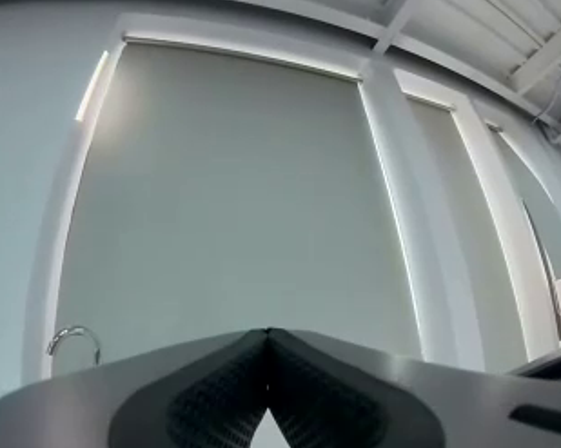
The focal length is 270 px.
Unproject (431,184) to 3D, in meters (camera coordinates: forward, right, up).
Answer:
(1.352, 0.802, 0.202)

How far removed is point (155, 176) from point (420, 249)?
124.0 cm

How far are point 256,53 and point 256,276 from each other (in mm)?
1288

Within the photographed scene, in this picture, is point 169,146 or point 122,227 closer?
point 122,227

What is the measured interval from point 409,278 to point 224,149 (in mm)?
1066

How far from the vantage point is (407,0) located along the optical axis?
127.6 cm

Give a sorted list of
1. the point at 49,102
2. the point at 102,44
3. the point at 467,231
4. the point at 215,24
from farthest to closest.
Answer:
the point at 467,231 → the point at 215,24 → the point at 102,44 → the point at 49,102

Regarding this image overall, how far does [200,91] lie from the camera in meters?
1.260

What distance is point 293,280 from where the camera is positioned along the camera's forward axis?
1.081 meters

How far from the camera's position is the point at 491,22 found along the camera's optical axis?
152.3 centimetres

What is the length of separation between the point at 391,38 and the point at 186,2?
1331 millimetres

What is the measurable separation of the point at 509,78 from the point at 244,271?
3039 millimetres

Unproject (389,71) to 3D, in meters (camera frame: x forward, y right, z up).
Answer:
(1.614, 0.742, 1.010)

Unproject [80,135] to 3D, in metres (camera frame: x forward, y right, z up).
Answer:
(0.916, -0.808, 0.351)

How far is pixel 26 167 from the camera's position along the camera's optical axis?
0.723 meters

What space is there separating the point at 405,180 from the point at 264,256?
33.29 inches

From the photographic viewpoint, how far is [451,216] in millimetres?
1315

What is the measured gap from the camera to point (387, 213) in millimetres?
1359

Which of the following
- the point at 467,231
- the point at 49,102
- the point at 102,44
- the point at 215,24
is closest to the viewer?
the point at 49,102

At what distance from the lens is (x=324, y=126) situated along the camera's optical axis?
4.700 feet

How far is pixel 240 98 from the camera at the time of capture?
1322 millimetres

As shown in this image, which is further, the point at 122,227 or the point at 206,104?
the point at 206,104

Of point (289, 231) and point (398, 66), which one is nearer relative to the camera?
point (289, 231)
